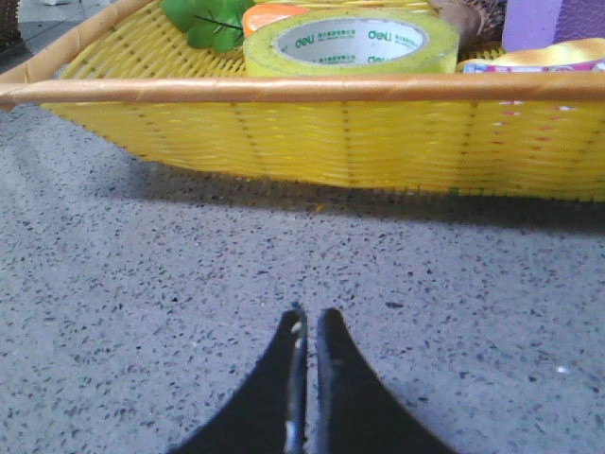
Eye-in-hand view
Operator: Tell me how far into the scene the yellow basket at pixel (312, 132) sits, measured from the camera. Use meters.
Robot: Approximately 0.196 m.
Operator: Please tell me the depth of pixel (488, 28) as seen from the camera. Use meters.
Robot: I'd say 0.339 m.
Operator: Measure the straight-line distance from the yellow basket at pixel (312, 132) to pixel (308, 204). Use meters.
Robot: It comes to 0.044 m.
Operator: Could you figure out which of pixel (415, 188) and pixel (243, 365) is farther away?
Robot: Pixel (415, 188).
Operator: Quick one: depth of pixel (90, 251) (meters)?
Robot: 0.211 m or so.
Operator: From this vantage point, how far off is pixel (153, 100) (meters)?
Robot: It's about 0.189 m away.
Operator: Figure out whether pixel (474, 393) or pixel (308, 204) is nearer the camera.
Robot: That would be pixel (474, 393).
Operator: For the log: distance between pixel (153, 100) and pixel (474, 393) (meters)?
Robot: approx 0.159 m
